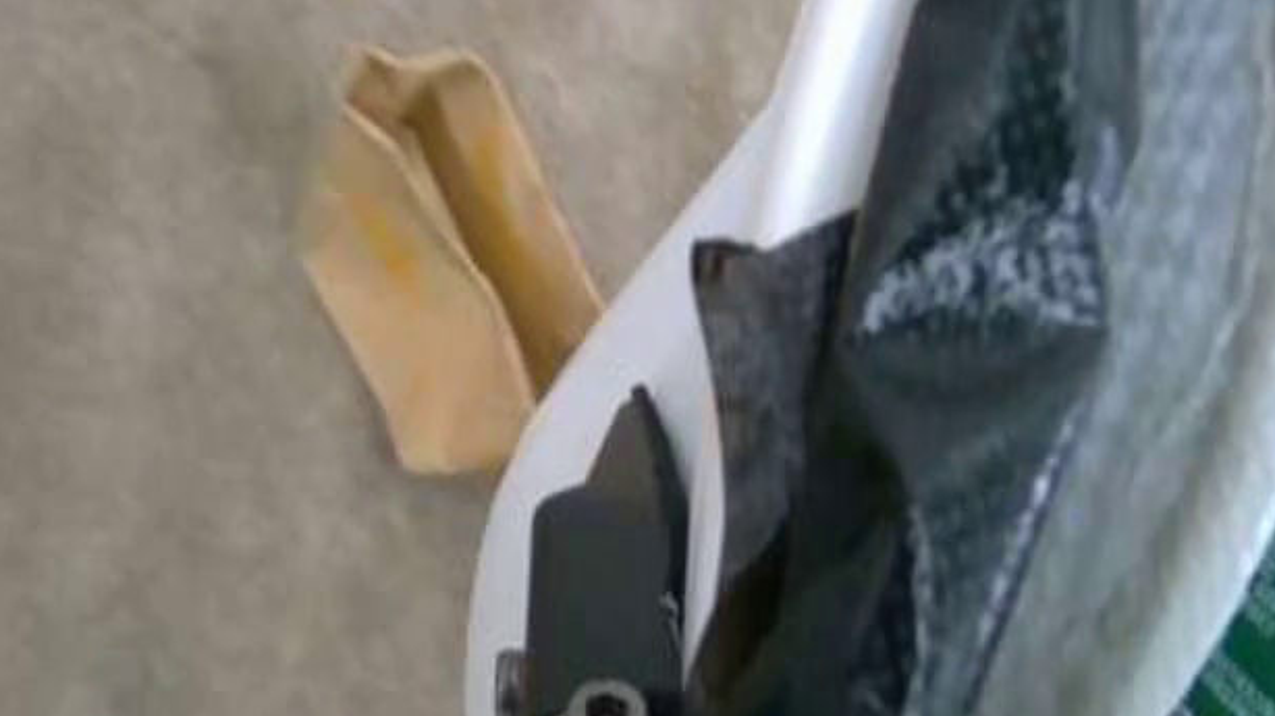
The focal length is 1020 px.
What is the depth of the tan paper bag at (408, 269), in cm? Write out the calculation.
Real span ≈ 12.5 cm
Opposite edges: (328, 309), (552, 199)
Apparent span = √((552 − 328)² + (309 − 199)²) = 250 px
Distance = focal length × real span ÷ apparent span = 1020 × 12.5 ÷ 250 = 51.0 cm
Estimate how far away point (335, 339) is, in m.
0.54
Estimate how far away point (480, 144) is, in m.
0.53
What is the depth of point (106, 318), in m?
0.48
